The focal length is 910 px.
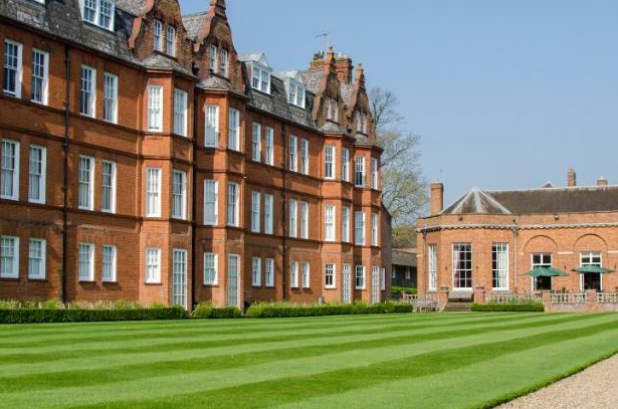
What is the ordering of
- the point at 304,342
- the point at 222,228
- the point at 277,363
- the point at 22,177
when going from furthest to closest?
the point at 222,228 → the point at 22,177 → the point at 304,342 → the point at 277,363

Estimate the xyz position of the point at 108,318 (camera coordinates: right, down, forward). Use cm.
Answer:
(-662, 374, 2970)

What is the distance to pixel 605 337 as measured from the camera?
25273 millimetres

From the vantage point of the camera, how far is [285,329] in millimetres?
24943

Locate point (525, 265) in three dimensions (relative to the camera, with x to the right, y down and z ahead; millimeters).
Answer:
(15304, 4358, 64189)

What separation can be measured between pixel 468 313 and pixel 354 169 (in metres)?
11.2

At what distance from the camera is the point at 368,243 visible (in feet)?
178

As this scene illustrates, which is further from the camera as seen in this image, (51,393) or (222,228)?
(222,228)

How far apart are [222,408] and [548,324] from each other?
79.8 feet

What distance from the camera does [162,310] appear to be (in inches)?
1269

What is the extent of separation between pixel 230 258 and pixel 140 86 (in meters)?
9.01

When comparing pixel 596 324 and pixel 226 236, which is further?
pixel 226 236

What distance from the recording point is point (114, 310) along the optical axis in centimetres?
3005

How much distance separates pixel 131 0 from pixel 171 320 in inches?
579

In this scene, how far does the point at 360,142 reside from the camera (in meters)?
54.5

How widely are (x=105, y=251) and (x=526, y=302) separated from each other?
3026 cm

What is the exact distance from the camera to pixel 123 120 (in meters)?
35.7

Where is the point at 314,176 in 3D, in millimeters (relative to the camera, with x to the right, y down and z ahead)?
(272, -1555, 50470)

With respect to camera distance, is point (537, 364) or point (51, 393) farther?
point (537, 364)

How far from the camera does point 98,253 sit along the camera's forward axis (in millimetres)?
34069

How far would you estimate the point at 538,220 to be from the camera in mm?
64220

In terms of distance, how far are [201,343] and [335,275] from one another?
32639mm

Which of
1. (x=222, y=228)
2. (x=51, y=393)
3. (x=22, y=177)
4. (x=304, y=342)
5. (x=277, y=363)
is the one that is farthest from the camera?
(x=222, y=228)
